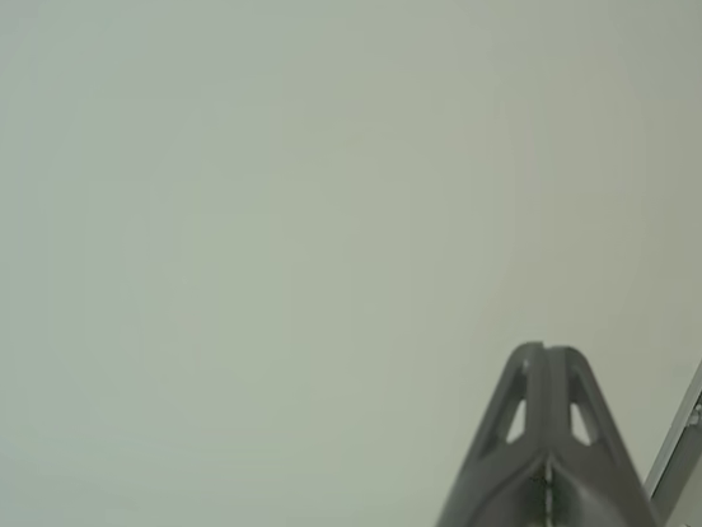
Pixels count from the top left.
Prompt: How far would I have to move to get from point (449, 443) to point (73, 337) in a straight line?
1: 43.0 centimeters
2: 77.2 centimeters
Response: 1

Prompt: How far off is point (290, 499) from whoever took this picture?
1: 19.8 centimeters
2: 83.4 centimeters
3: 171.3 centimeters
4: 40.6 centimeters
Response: 2

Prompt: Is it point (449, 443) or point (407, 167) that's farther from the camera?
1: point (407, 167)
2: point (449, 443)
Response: 2

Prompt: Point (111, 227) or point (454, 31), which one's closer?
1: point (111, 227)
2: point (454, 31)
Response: 2

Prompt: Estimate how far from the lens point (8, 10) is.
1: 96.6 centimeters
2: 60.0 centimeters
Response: 2

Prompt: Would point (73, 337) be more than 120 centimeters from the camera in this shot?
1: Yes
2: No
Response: 2

